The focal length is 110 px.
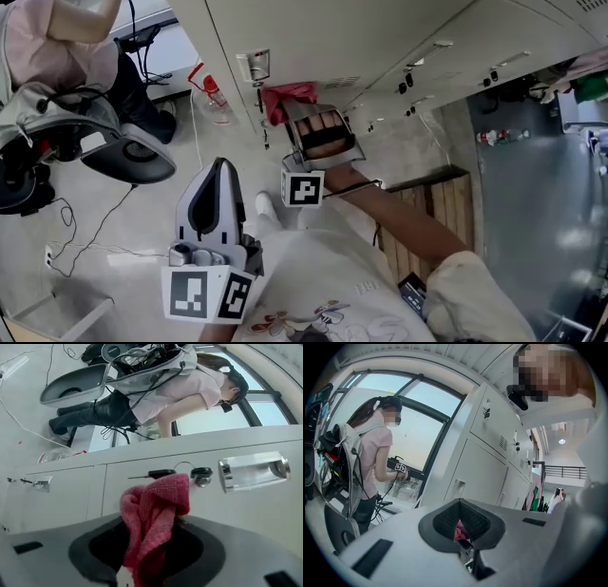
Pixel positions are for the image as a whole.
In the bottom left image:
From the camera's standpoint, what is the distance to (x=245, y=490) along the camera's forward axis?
0.365ft

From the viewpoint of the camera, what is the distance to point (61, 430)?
805mm

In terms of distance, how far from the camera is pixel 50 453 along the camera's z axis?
0.696m

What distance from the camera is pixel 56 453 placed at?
27.16 inches

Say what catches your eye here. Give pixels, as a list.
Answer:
- metal handle plate (253, 470)

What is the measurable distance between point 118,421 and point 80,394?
0.257 meters

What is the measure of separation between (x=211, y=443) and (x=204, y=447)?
1.3 cm

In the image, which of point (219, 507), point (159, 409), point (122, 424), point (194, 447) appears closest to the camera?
point (219, 507)

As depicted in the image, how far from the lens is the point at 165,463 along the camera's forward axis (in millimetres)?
153

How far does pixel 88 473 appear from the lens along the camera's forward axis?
18.9 centimetres

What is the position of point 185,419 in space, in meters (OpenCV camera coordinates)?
(0.353, -0.456, 1.025)

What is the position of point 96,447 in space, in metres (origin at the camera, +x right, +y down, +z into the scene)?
(-0.488, -0.156, 0.882)

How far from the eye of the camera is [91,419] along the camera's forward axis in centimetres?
62.8

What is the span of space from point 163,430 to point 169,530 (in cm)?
54.9

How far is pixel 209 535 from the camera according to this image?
56mm

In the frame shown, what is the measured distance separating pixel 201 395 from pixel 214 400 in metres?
0.069

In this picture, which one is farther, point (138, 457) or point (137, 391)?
point (137, 391)
